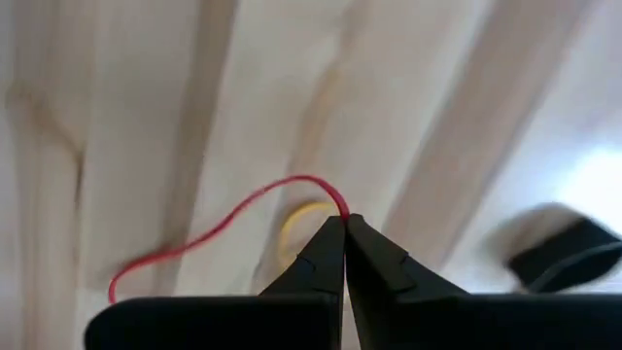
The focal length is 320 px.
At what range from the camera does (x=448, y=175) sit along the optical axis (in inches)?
5.76

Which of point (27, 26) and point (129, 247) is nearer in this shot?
point (27, 26)

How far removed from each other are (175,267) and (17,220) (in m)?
0.065

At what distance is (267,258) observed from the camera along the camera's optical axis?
153mm

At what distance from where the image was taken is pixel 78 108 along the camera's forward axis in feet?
0.377

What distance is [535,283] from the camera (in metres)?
0.161

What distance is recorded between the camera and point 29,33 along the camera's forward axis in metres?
0.104

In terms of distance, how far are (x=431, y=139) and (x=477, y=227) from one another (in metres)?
0.059

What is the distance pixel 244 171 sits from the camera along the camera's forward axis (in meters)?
0.133

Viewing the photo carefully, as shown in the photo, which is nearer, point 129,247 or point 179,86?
point 179,86

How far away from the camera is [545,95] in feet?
0.445

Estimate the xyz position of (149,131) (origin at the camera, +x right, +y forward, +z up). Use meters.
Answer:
(-0.065, 0.122, 0.017)

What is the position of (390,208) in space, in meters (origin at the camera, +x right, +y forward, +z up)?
(0.035, 0.150, -0.016)

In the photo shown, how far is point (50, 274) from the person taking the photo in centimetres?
14.2

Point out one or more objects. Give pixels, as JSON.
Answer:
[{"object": "thin red rubber band", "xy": [210, 233]}, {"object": "black band", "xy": [566, 255]}, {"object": "yellow band", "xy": [287, 227]}]

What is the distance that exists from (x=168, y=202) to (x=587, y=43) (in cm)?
18.7

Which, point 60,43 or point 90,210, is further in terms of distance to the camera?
point 90,210

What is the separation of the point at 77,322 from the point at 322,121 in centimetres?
15.6
